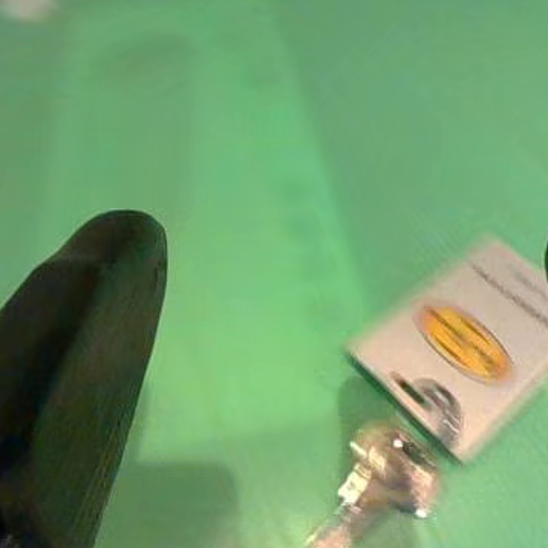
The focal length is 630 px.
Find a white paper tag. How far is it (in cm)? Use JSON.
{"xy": [469, 345], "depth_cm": 22.3}
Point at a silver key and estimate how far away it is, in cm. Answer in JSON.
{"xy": [394, 475], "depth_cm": 19.4}
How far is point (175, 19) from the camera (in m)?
0.398
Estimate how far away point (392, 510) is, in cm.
18.7
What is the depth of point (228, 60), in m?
0.364
